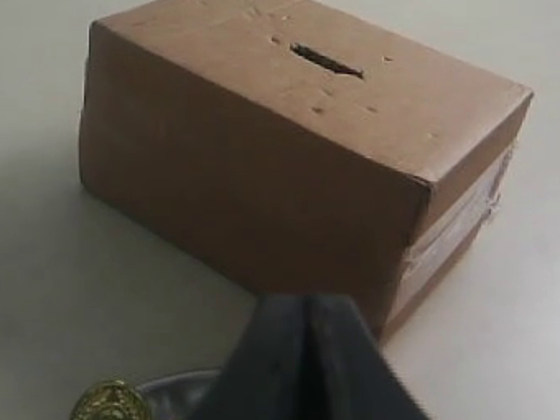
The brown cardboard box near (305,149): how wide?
22.4 centimeters
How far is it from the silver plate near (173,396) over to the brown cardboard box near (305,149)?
11.7 centimeters
